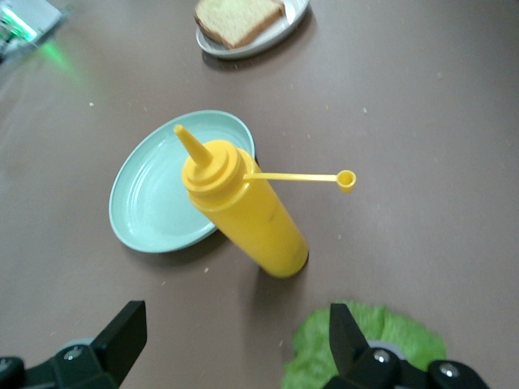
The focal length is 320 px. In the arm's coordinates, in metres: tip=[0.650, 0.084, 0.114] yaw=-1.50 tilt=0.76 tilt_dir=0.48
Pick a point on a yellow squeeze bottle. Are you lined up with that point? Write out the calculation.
Yellow squeeze bottle: at (246, 208)
Spot straight below the gripper: (297, 339)
Offset right in the picture ≈ 0.003 m
Offset up in the picture ≈ 0.059 m
Picture right, in the arm's axes = (cos(yaw), sin(yaw)) = (cos(-1.50), sin(-1.50)) = (0.071, -0.997)
Picture up, in the arm's axes = (-sin(yaw), cos(yaw)) = (0.997, 0.071)
Move = offset right * picture right + offset up * picture up = 0.003 * (0.071, -0.997) + 0.059 * (0.997, 0.071) = (0.059, 0.001) m
Target = tip + move = (0.650, 0.084) + (0.059, 0.001) = (0.709, 0.085) m
Length of the move = sqrt(0.059^2 + 0.001^2) = 0.059 m
Lined up (within 0.02 m)? 0.059 >= 0.02, so no
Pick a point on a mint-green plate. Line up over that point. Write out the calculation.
Mint-green plate: at (154, 218)
Spot straight below the gripper: (297, 339)
Offset right in the picture ≈ -0.167 m
Offset up in the picture ≈ 0.144 m
Picture right, in the arm's axes = (cos(yaw), sin(yaw)) = (cos(-1.50), sin(-1.50)) = (0.071, -0.997)
Picture up, in the arm's axes = (-sin(yaw), cos(yaw)) = (0.997, 0.071)
Move = offset right * picture right + offset up * picture up = -0.167 * (0.071, -0.997) + 0.144 * (0.997, 0.071) = (0.132, 0.177) m
Target = tip + move = (0.650, 0.084) + (0.132, 0.177) = (0.782, 0.261) m
Length of the move = sqrt(0.132^2 + 0.177^2) = 0.221 m
Already lined up (within 0.02 m)? 0.221 >= 0.02, so no
